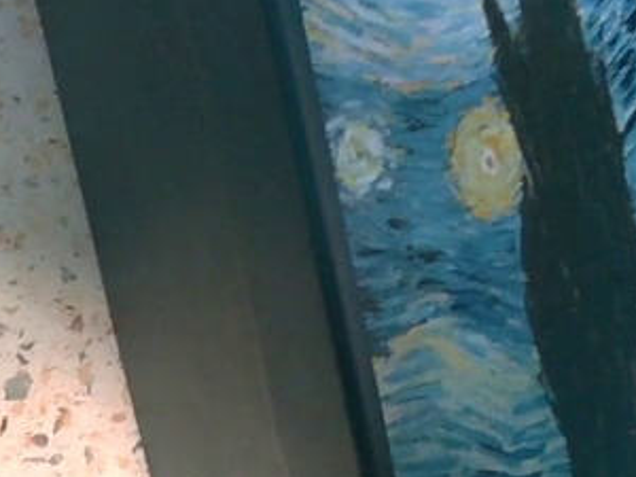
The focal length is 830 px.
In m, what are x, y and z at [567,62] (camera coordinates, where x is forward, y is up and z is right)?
(0.091, 0.018, 0.026)

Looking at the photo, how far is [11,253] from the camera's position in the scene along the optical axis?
0.13 meters

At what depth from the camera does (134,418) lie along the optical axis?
142mm

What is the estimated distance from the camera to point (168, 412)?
12.5 cm

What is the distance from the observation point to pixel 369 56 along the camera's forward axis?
0.253 ft

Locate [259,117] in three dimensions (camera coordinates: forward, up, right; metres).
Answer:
(0.078, 0.011, -0.006)

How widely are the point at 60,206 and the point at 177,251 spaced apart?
0.04 meters

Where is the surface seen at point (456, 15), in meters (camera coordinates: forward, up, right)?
(0.083, 0.021, 0.013)

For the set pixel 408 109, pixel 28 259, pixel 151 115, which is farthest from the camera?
pixel 28 259

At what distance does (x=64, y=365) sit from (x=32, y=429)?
0.01 meters

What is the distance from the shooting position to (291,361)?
84mm

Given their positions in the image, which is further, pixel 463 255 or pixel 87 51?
pixel 87 51

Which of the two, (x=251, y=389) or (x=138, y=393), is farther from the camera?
(x=138, y=393)

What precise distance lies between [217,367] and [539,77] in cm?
5.1

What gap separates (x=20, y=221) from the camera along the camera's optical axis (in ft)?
0.43

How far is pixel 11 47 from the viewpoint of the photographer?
132mm

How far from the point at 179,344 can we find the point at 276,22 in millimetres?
55

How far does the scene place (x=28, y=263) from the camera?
0.13 m

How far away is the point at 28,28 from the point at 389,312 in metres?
0.09

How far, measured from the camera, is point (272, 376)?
0.09m

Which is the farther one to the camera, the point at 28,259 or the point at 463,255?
the point at 28,259

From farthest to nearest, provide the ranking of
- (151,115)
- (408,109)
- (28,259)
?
(28,259), (151,115), (408,109)
